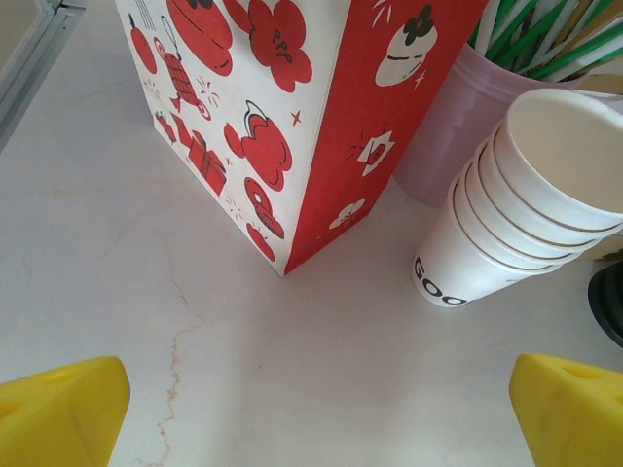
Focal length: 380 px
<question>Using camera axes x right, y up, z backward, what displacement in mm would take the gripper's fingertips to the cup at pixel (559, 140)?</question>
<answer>[144, 89, -129]</answer>
